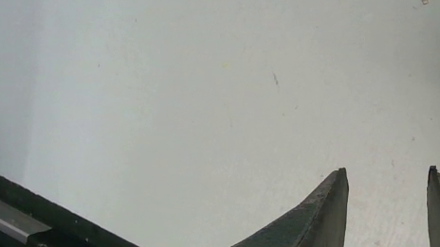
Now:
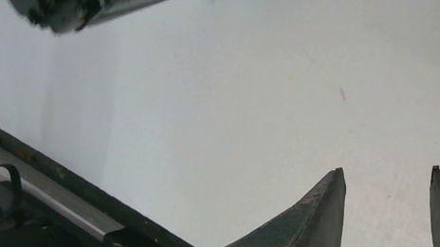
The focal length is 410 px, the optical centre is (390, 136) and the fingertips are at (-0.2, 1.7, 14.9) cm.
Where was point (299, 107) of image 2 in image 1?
[233, 93]
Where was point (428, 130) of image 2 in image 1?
[356, 110]
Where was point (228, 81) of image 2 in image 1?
[161, 68]
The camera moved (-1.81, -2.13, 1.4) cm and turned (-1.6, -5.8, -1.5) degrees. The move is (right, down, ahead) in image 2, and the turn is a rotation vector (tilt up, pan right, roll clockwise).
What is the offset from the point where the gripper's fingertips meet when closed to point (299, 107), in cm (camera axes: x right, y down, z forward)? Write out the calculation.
Match in image 1: (233, 93)
Lens distortion: small
Corrected for the turn = (233, 93) rotated by (1.6, 5.8, 1.5) degrees = (280, 80)
Shift in y = 80 - 107 = -27 px
Pixels from centre = 80 - 136 = -56 px
Depth = (focal length · move down - pixels from centre · move ahead) / shift = (410 · (-2.13) - (-56) · 1.4) / (-27) = (-873.3 - (-78.4)) / (-27) = -794.9 / (-27) = 29.4 cm
Right of the camera = (x - centre x) · depth / focal length = (299 - 390) · 29.4 / 410 = -6.5 cm
Down from the camera = (y - centre y) · depth / focal length = (107 - 136) · 29.4 / 410 = -2.1 cm
From the fingertips = (right, down, depth) - fingertips = (-6.5, -2.1, 29.4) - (-0.2, 1.7, 14.9) = (-6.3, -3.8, 14.5) cm
Between the fingers? no
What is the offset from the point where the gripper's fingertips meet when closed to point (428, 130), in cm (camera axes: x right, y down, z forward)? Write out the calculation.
Match in image 1: (356, 110)
Lens distortion: small
Corrected for the turn = (356, 110) rotated by (1.6, 5.8, 1.5) degrees = (398, 98)
Shift in y = 98 - 130 = -32 px
Pixels from centre = 98 - 136 = -38 px
Depth = (focal length · move down - pixels from centre · move ahead) / shift = (410 · (-2.13) - (-38) · 1.4) / (-32) = (-873.3 - (-53.2)) / (-32) = -820.1 / (-32) = 25.6 cm
Right of the camera = (x - centre x) · depth / focal length = (428 - 390) · 25.6 / 410 = 2.4 cm
Down from the camera = (y - centre y) · depth / focal length = (130 - 136) · 25.6 / 410 = -0.4 cm
From the fingertips = (right, down, depth) - fingertips = (2.4, -0.4, 25.6) - (-0.2, 1.7, 14.9) = (2.6, -2.1, 10.7) cm
Between the fingers? no
